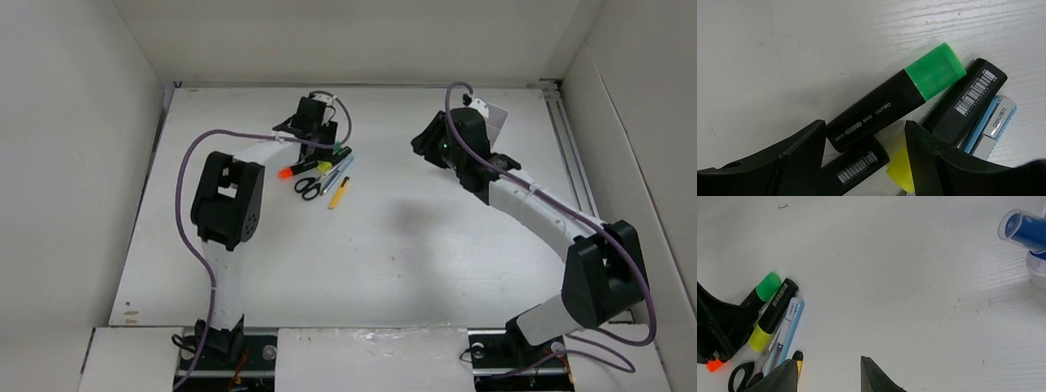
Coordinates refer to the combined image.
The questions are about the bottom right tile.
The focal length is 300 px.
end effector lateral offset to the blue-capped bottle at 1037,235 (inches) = right by 4
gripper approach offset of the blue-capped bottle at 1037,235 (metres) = 0.06
